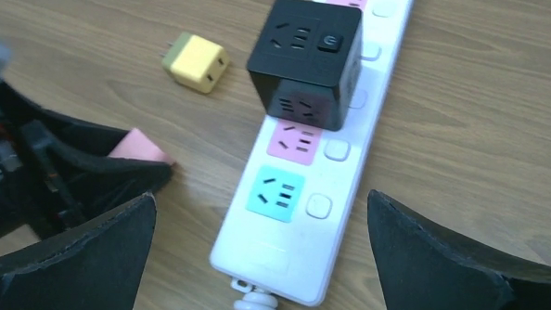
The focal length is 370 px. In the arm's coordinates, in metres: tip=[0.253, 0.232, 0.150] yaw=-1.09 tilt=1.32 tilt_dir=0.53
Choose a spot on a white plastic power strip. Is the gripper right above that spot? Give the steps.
White plastic power strip: pixel (284, 253)
Where the gripper would land: (297, 247)
Gap right in the image ≈ -0.009 m
Gap up in the image ≈ -0.003 m
Image right, in the arm's axes = (cos(yaw), sin(yaw)) = (cos(-1.09), sin(-1.09)) = (0.462, -0.887)
Image up, in the arm's axes = (-sin(yaw), cos(yaw)) = (0.887, 0.462)
Move = gap right × image right + gap up × image up = -0.009 × (0.462, -0.887) + (-0.003) × (0.887, 0.462) = (-0.007, 0.007) m
New position = tip + move = (0.253, 0.232) + (-0.007, 0.007) = (0.246, 0.239) m
Length of the move = √((-0.007)² + 0.007²) = 0.010 m
Lined up (within 0.02 m)? 0.010 < 0.02, so yes
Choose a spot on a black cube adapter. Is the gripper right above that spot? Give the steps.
Black cube adapter: pixel (302, 66)
Where the gripper would land: (297, 247)
Gap right in the image ≈ 0.017 m
Gap up in the image ≈ 0.091 m
Image right, in the arm's axes = (cos(yaw), sin(yaw)) = (cos(-1.09), sin(-1.09)) = (0.462, -0.887)
Image up, in the arm's axes = (-sin(yaw), cos(yaw)) = (0.887, 0.462)
Move = gap right × image right + gap up × image up = 0.017 × (0.462, -0.887) + 0.091 × (0.887, 0.462) = (0.089, 0.027) m
New position = tip + move = (0.253, 0.232) + (0.089, 0.027) = (0.342, 0.259) m
Length of the move = √(0.089² + 0.027²) = 0.093 m
Lined up (within 0.02 m)? 0.093 ≥ 0.02, so no
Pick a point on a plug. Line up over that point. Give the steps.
Plug: pixel (195, 61)
Where the gripper would land: (297, 247)
Gap right in the image ≈ -0.081 m
Gap up in the image ≈ 0.160 m
Image right, in the arm's axes = (cos(yaw), sin(yaw)) = (cos(-1.09), sin(-1.09)) = (0.462, -0.887)
Image up, in the arm's axes = (-sin(yaw), cos(yaw)) = (0.887, 0.462)
Move = gap right × image right + gap up × image up = -0.081 × (0.462, -0.887) + 0.160 × (0.887, 0.462) = (0.104, 0.146) m
New position = tip + move = (0.253, 0.232) + (0.104, 0.146) = (0.357, 0.378) m
Length of the move = √(0.104² + 0.146²) = 0.179 m
Lined up already (within 0.02 m)? 0.179 ≥ 0.02, so no
